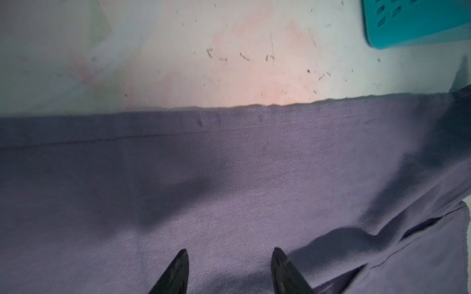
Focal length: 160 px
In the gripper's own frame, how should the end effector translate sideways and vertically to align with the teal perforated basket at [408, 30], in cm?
16.9 right, then 11.9 up
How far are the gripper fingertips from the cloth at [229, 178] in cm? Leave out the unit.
5.9
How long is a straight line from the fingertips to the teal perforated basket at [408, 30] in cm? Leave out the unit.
24.2
